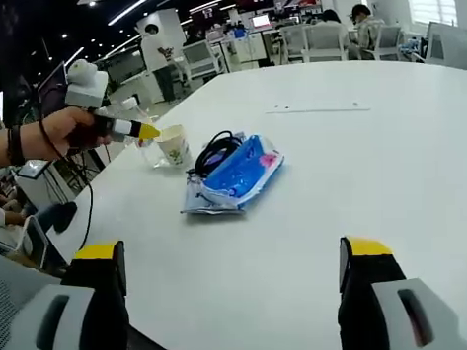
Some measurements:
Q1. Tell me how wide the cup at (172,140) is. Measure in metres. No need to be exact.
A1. 0.06 m

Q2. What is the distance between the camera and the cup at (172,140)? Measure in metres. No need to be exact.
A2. 0.41 m

